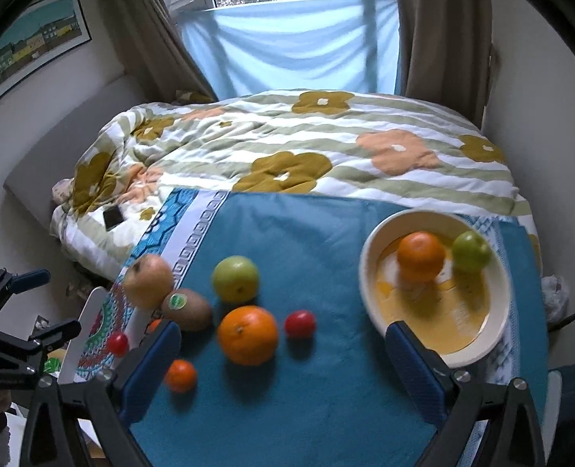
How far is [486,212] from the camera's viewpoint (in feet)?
1.704

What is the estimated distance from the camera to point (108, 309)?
0.290 meters

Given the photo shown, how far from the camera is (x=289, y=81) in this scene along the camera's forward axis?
1.320 m

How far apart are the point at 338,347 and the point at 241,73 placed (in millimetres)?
1633

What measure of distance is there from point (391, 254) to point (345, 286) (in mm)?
73

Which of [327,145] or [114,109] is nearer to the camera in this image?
[327,145]

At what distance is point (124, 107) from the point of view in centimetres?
114.9

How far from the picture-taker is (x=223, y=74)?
1.335 metres

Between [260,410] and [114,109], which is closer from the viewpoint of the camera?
[260,410]

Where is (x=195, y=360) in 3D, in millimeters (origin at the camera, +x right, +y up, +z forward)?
(-106, -144, 237)

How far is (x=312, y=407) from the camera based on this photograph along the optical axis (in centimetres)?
19.4

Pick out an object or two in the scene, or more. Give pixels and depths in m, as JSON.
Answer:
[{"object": "cream bowl", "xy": [364, 276], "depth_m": 0.241}, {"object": "small green fruit", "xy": [472, 251], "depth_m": 0.223}, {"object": "flowered duvet", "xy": [300, 149], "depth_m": 0.783}, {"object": "dark phone", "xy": [113, 218], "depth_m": 0.741}, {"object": "mandarin", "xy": [420, 255], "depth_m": 0.230}]

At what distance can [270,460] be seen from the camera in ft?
0.520

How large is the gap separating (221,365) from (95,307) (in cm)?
22.6

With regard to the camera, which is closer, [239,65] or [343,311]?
[343,311]

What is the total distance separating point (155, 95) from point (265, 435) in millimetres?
1917

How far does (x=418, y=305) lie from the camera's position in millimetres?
239

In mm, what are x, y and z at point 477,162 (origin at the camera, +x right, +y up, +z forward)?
(676, 271, 648)
